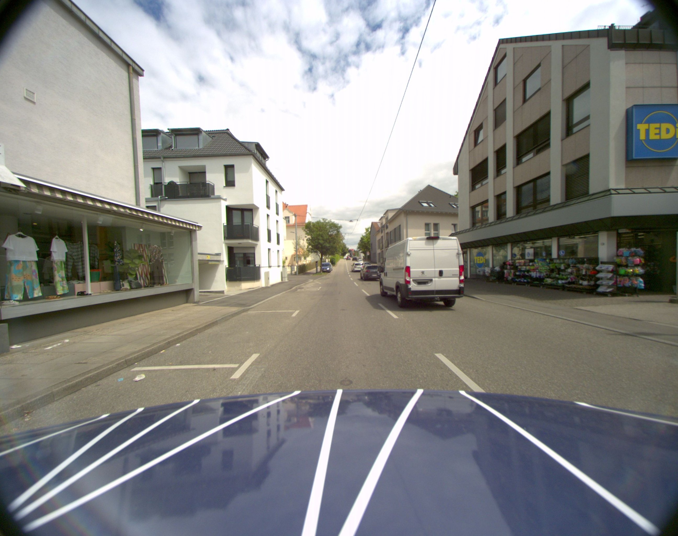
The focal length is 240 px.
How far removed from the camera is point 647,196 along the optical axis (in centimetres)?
846

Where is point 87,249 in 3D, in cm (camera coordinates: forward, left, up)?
(676, 719, 60)

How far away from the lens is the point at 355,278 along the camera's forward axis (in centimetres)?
2684

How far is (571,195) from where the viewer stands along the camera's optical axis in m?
11.1

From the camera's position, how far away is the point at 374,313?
27.9 ft

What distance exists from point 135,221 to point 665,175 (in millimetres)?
19013

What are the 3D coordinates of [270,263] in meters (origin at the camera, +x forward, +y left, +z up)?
(21.11, 6.21, 0.61)

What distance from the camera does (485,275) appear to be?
53.8ft

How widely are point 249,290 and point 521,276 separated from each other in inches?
681

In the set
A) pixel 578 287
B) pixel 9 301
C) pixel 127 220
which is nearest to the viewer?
pixel 9 301

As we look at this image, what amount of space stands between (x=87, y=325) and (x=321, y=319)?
20.0ft

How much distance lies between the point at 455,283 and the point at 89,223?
1073 cm

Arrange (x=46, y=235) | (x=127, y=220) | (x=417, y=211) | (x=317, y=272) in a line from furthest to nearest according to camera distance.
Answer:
(x=317, y=272), (x=417, y=211), (x=46, y=235), (x=127, y=220)

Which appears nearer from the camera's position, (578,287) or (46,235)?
(46,235)

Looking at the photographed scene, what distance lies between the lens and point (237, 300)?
12.4m

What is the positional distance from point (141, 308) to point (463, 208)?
22.7 meters

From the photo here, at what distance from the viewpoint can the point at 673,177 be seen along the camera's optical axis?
9302 millimetres

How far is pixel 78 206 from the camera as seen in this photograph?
542 centimetres

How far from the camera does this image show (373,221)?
78.6 meters

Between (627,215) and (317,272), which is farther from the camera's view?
(317,272)

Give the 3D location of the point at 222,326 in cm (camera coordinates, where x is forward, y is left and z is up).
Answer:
(724, 358, -170)

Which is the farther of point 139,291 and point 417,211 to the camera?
point 417,211

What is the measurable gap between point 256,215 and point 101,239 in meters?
10.9
